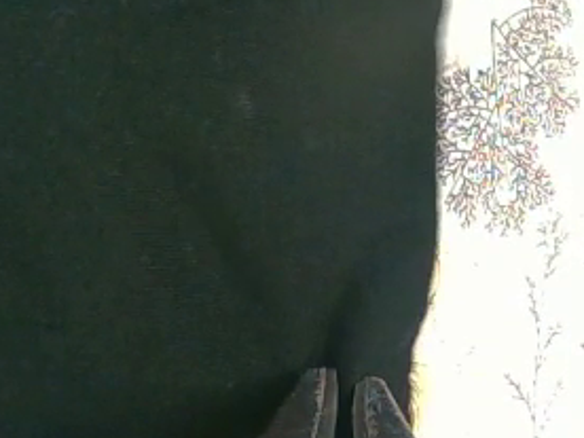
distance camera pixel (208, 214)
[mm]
168 millimeters.
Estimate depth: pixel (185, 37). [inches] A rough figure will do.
7 inches.
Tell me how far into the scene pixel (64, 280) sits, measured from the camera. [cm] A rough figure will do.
15 centimeters.
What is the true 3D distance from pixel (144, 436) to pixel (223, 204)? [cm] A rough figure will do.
5 centimeters.
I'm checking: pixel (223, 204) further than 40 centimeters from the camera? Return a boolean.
False
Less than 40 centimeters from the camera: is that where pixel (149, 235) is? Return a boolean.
True
